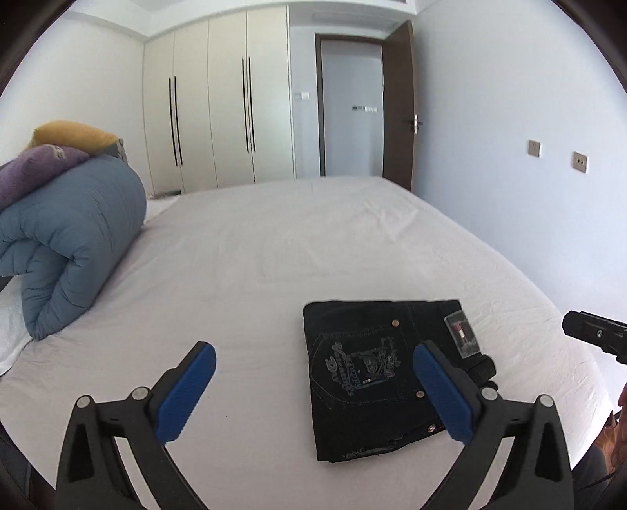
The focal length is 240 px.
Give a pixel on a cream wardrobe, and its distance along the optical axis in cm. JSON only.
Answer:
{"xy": [220, 110], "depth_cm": 202.6}

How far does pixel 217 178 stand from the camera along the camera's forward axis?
2.45m

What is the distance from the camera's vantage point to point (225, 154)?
231.5 centimetres

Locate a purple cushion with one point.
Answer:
(35,173)

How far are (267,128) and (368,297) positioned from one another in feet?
7.91

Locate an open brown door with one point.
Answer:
[400, 106]

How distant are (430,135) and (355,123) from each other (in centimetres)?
142.8

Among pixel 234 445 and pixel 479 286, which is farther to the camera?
pixel 479 286

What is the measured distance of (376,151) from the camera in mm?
3168

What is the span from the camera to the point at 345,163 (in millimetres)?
3219

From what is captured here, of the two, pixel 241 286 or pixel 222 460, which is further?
pixel 241 286

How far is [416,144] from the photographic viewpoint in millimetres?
2124

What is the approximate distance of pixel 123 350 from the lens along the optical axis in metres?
0.36

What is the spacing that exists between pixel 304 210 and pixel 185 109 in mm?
2280

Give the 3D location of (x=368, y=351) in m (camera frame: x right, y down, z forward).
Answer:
(0.077, 0.115, 0.310)

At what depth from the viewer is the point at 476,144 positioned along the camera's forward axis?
4.379 feet

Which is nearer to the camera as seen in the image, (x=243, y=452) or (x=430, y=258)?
(x=243, y=452)

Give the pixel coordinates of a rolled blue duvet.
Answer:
(75, 243)

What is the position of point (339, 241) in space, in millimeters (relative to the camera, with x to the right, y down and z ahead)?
(77, -77, 688)

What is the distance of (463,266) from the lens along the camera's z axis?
0.52m

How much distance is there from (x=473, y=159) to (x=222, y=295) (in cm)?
193.5

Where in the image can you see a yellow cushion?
(75,135)
